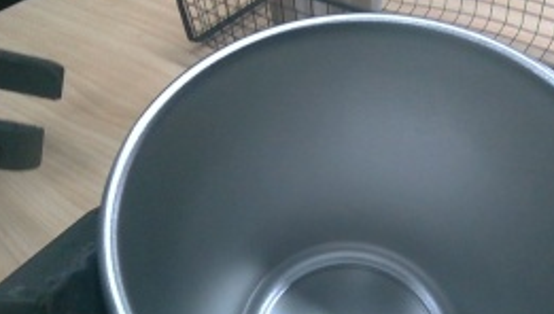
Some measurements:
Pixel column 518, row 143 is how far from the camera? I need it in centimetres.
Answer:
8.4 cm
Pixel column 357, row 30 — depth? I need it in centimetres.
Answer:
8.9 cm
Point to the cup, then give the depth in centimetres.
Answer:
column 383, row 242, 11.2 cm
